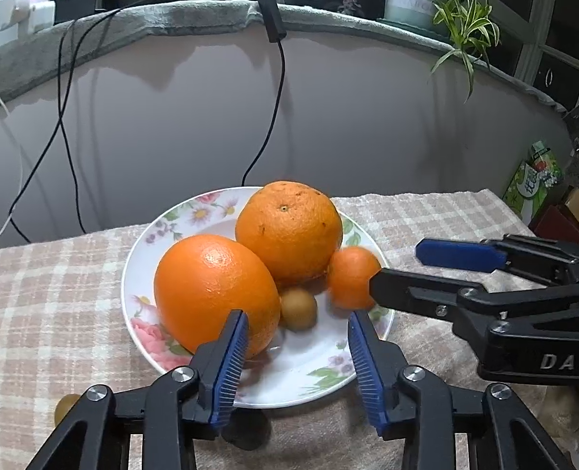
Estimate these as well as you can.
Question: Work out which of the small brown fruit at (298, 308) and the floral plate at (304, 384) is closer to the camera.
Answer: floral plate

Question: For my depth test, please say which of the spot at pixel (358, 71) and the small tangerine at (353, 277) is the farther object.
Answer: spot at pixel (358, 71)

Question: How much distance separates the camera from the spot at pixel (89, 174) in mm?
Answer: 341

